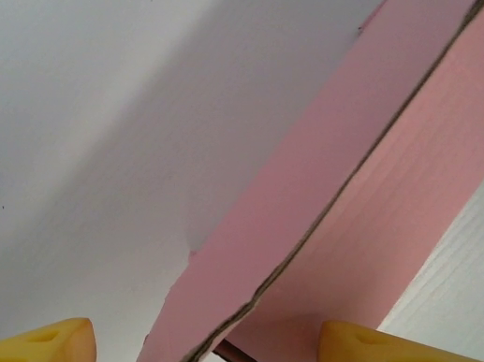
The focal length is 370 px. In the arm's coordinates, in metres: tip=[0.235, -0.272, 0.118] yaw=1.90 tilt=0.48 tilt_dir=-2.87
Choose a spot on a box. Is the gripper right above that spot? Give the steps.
Box: at (359, 212)
Where the gripper would land: (208, 271)
Error right in the image ≈ 0.039 m
Error up in the image ≈ 0.032 m
Image right, in the arm's axes = (cos(yaw), sin(yaw)) = (cos(1.90), sin(1.90)) = (-0.323, 0.946)
Image up, in the arm's axes = (-sin(yaw), cos(yaw)) = (-0.946, -0.323)
Move = error right · image right + error up · image up = 0.039 · (-0.323, 0.946) + 0.032 · (-0.946, -0.323) = (-0.043, 0.027) m
Goal = tip + move = (0.235, -0.272) + (-0.043, 0.027) = (0.192, -0.245) m
Distance to move = √((-0.043)² + 0.027²) = 0.051 m
Lined up (within 0.02 m)? 0.051 ≥ 0.02, so no
